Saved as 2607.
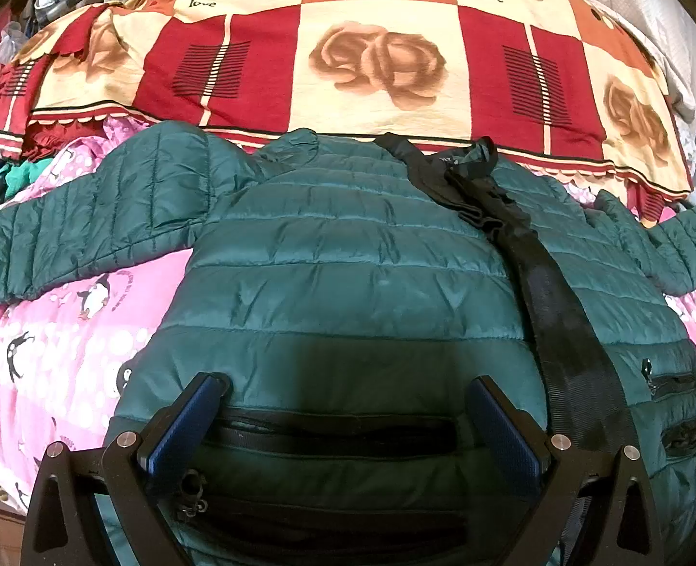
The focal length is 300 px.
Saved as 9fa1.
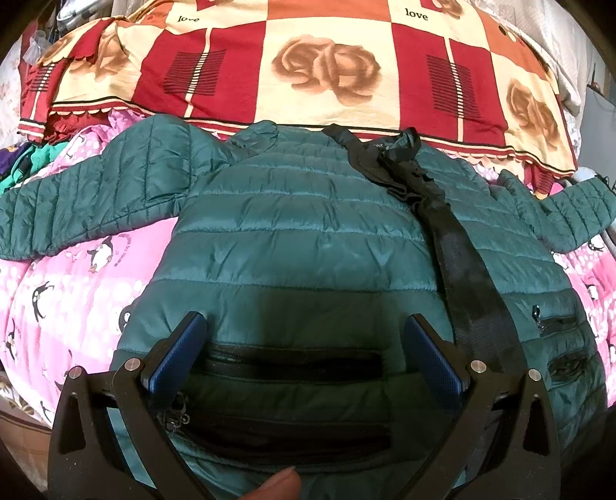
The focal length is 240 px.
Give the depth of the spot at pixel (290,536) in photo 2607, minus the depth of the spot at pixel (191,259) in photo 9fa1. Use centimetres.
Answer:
-7.1 cm
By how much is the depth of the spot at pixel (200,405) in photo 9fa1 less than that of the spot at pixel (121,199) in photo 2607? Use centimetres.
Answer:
11.5 cm
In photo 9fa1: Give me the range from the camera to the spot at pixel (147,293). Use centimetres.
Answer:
12.8 cm
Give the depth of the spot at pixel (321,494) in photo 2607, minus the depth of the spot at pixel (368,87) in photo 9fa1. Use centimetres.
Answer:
-26.6 cm
